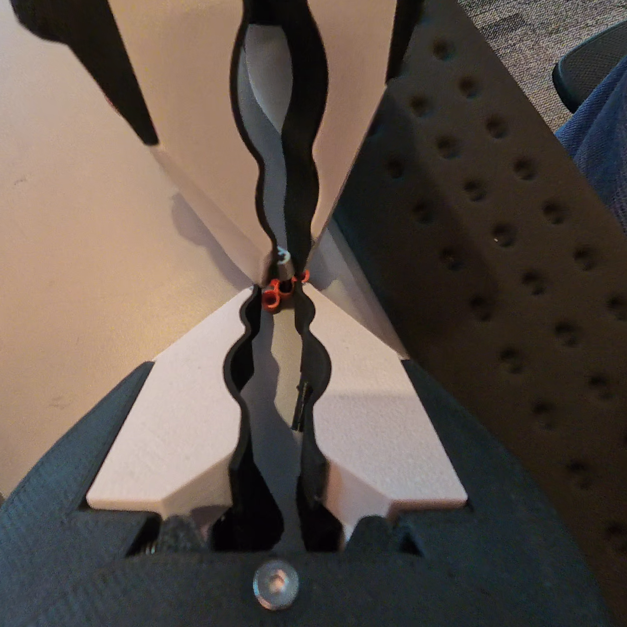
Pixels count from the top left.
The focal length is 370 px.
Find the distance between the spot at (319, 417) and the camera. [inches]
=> 3.1 in.
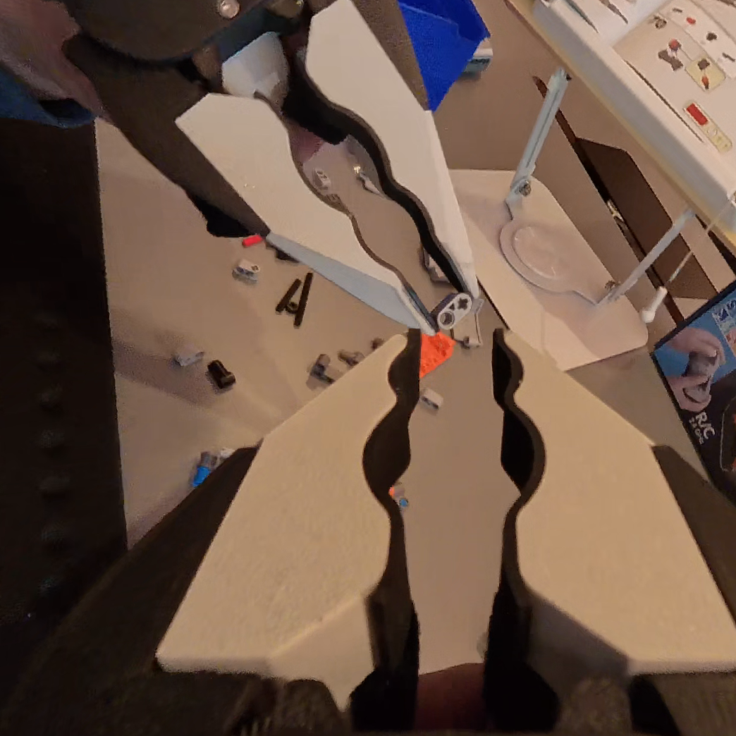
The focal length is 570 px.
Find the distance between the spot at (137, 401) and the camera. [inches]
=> 12.5 in.
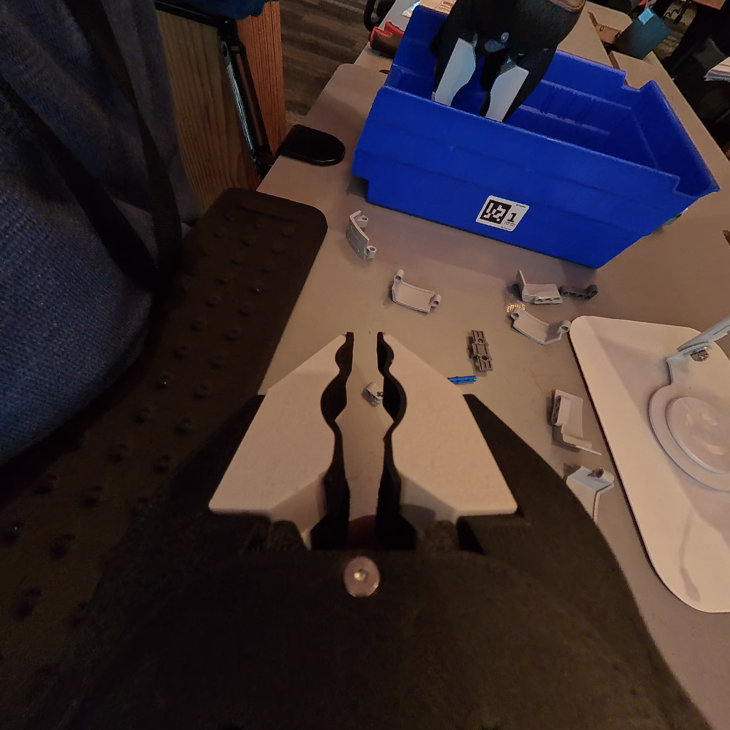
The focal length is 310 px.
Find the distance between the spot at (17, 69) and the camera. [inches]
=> 4.4 in.
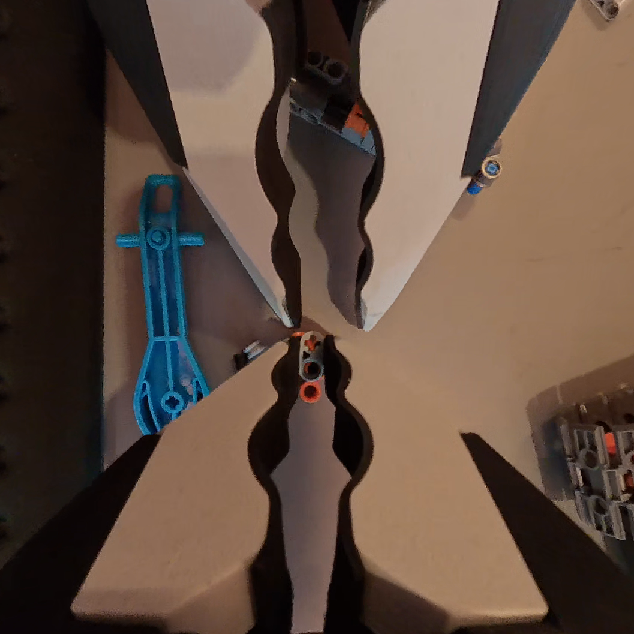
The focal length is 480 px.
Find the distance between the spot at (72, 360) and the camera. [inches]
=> 6.1 in.
